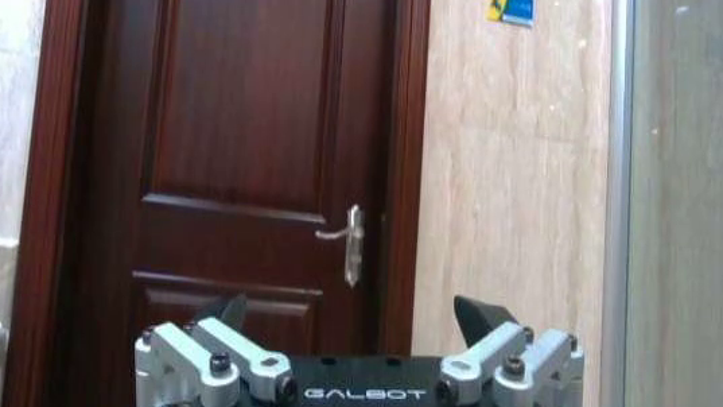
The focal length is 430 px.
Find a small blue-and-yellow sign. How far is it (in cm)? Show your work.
Pixel: (509, 7)
Endpoints: (489, 2), (533, 10)
Size in pixels = sqrt((533 - 489)**2 + (10 - 2)**2) = 45 px
Physical size ~ 11.8 cm
Depth = focal length * physical size / size in pixels = 430 * 11.8 / 45 = 112.8 cm
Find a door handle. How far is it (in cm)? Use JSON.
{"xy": [354, 231], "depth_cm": 106.1}
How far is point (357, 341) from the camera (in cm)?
106.0
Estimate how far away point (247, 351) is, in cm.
14.1
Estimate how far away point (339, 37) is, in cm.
109.7
